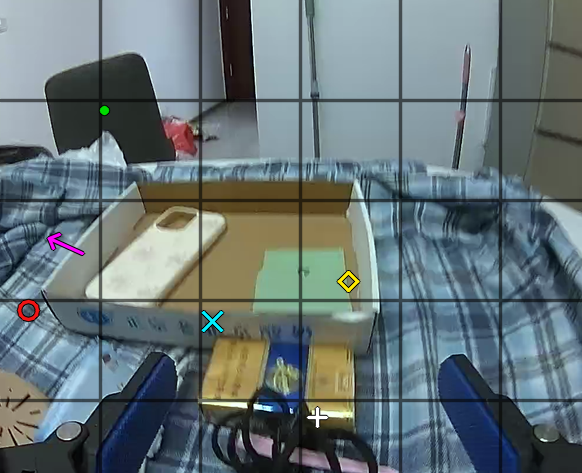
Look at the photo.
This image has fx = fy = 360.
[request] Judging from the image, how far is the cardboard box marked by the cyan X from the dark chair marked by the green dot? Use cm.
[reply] About 104 cm
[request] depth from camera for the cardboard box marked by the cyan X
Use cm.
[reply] About 21 cm
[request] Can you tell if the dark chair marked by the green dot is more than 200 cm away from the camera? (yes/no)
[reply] No
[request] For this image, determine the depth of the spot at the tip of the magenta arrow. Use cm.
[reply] About 36 cm
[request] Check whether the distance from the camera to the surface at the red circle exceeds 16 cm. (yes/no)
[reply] Yes
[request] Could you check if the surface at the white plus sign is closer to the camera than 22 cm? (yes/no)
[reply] Yes
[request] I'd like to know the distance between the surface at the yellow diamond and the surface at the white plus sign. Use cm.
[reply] About 13 cm
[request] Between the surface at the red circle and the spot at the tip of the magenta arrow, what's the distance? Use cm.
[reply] About 13 cm
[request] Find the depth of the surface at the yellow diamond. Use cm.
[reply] About 29 cm
